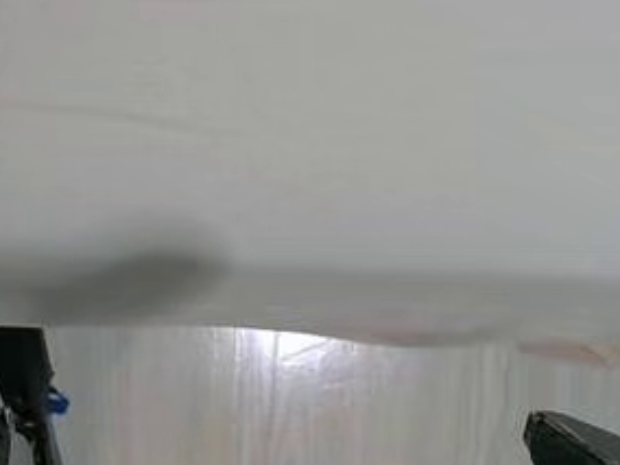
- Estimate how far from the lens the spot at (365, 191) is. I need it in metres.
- about 0.190 metres
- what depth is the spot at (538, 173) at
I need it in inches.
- about 7.8 inches
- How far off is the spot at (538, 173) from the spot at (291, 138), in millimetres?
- about 54 millimetres
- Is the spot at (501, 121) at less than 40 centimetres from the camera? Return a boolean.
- true
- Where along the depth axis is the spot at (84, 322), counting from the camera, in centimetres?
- about 19.5 centimetres
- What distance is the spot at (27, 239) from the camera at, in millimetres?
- about 177 millimetres
